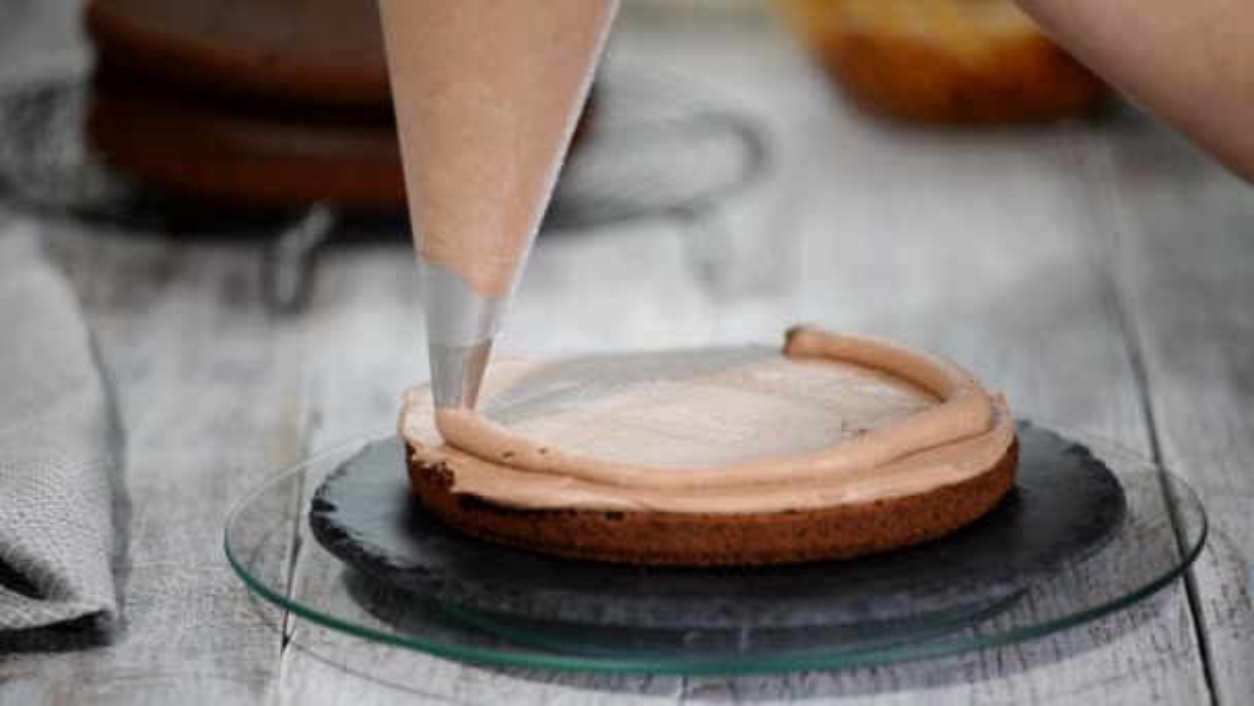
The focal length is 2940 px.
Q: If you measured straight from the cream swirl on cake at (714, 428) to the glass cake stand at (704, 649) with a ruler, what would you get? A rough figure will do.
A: roughly 93 millimeters
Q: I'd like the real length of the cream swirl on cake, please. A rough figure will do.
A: roughly 194 millimeters
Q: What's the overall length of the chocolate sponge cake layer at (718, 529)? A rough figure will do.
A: roughly 173 millimeters
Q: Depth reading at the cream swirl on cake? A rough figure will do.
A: roughly 943 millimeters
